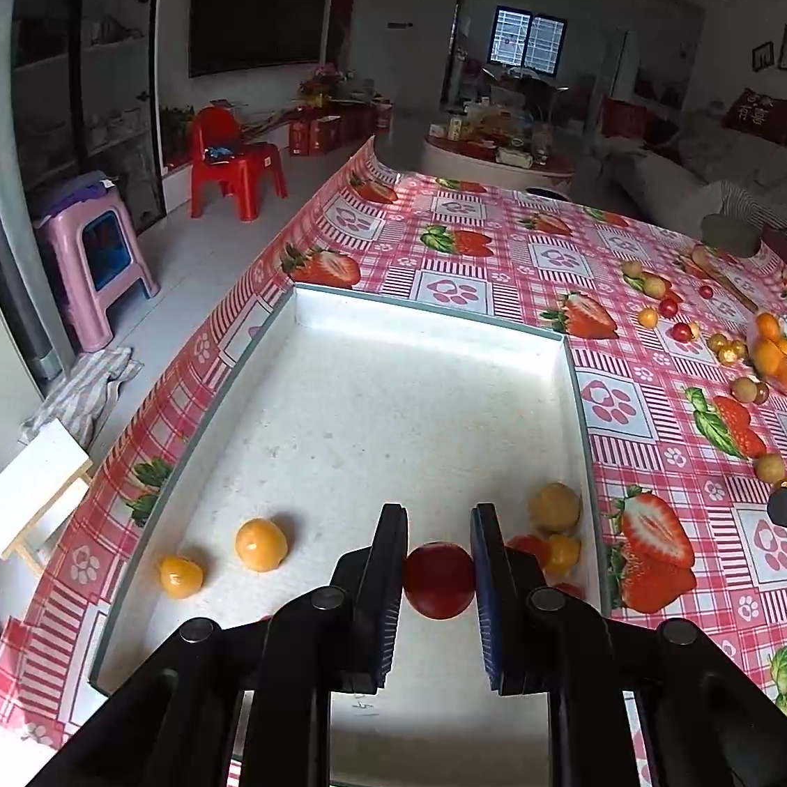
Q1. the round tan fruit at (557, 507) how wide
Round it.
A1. 3 centimeters.

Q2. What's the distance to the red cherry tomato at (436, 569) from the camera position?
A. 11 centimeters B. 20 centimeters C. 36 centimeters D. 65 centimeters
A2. A. 11 centimeters

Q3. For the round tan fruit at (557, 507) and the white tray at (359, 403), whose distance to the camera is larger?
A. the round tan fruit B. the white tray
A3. B. the white tray

